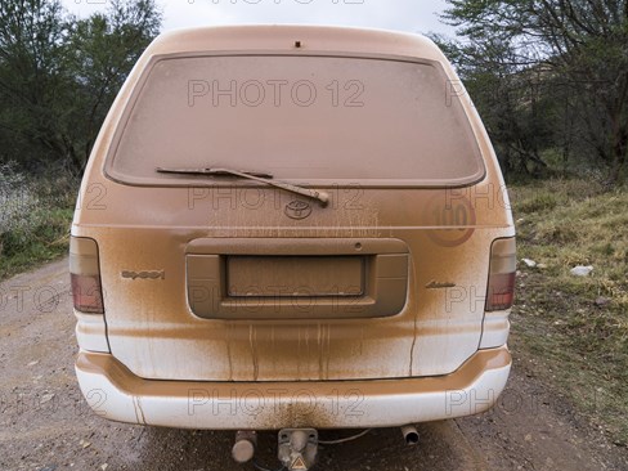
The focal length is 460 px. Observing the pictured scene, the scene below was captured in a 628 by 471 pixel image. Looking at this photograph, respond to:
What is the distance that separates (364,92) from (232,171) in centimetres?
65

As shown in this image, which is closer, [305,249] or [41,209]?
[305,249]

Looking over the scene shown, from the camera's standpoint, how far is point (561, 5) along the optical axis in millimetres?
11101

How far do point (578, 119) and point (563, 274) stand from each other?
12141 millimetres

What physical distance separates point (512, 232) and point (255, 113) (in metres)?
1.06

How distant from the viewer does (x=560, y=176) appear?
13.8 meters

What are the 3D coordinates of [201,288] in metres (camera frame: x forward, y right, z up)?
(1.54, -0.38, -0.18)

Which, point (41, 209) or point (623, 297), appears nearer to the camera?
point (623, 297)

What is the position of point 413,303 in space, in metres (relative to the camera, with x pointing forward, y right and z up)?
(1.62, 0.35, -0.24)

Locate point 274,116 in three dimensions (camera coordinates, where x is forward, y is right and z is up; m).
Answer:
(1.72, -0.15, 0.45)

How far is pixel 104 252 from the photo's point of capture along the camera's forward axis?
5.11ft

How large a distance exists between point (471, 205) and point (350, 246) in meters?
0.47

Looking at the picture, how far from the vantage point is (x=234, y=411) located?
5.20ft

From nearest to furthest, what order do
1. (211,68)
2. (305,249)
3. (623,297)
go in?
(305,249) < (211,68) < (623,297)

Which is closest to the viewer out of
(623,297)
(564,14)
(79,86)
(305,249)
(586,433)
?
(305,249)

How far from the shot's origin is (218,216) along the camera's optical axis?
154 cm

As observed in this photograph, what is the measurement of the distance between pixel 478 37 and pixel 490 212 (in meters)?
12.6

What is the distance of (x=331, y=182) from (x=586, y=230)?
562 centimetres

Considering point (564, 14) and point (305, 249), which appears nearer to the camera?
point (305, 249)

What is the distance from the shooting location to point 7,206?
6551 mm

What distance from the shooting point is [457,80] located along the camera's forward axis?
194 cm

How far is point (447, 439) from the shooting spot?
7.48 feet

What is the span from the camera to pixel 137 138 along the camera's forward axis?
1.68 metres
